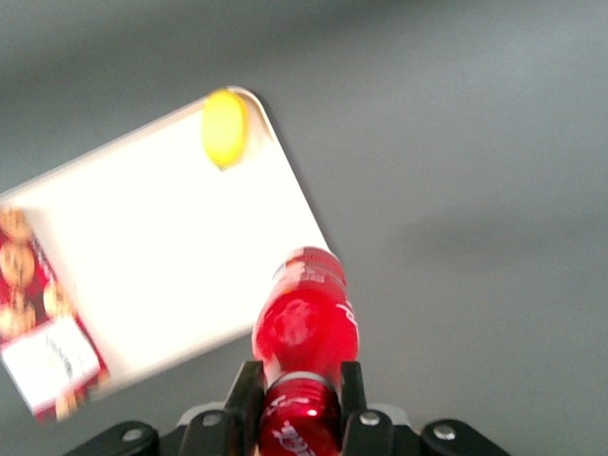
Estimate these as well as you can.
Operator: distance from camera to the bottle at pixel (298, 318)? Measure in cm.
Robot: 17.2 centimeters
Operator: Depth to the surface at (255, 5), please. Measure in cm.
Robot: 45.7 centimeters
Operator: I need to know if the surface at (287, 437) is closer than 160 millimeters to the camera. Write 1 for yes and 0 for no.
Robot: 1
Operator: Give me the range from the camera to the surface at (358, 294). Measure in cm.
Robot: 50.0 centimeters
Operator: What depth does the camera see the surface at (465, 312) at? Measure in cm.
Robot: 50.1 centimeters
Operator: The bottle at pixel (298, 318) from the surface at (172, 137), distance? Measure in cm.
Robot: 36.3 centimeters
